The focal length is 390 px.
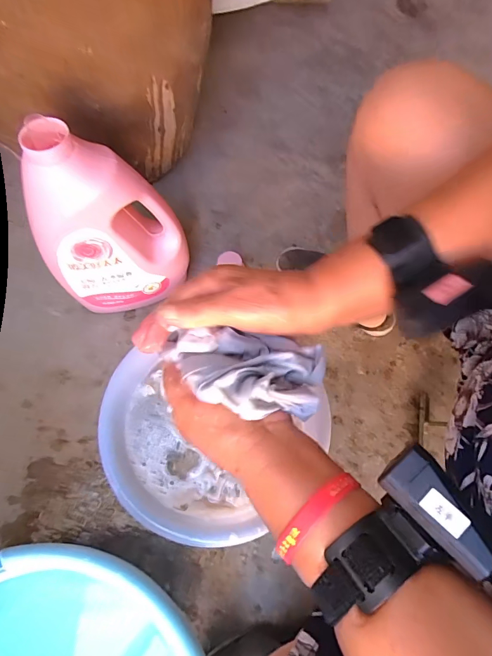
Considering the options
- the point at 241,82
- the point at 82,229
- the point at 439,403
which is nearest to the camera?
the point at 82,229

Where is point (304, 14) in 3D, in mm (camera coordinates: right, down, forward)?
(168, -899, 1116)

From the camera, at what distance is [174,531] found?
0.515 m

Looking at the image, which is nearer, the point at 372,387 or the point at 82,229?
the point at 82,229

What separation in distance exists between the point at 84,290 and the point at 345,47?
1054mm

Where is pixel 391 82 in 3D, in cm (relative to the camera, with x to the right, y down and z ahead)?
(12.3, -20.8, 32.8)

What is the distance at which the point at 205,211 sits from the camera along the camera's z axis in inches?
33.40

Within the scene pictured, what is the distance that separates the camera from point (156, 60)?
59.1cm

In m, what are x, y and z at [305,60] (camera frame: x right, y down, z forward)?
(0.163, -0.726, 1.056)

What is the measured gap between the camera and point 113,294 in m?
0.677

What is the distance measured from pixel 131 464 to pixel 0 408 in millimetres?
267

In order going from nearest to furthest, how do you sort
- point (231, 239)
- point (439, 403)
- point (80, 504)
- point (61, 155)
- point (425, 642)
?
point (425, 642), point (61, 155), point (80, 504), point (439, 403), point (231, 239)

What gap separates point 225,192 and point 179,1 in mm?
350

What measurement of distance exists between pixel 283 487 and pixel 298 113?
3.166 feet

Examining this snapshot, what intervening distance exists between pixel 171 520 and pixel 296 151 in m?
0.806

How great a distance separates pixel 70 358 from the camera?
70.6 centimetres

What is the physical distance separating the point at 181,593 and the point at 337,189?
2.726ft

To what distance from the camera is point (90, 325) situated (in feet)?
2.388

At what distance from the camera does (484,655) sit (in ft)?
0.599

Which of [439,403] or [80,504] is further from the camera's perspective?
[439,403]

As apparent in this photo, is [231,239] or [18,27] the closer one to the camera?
[18,27]

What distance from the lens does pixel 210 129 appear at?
0.929 meters

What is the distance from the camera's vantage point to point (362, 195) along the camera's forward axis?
0.441 m
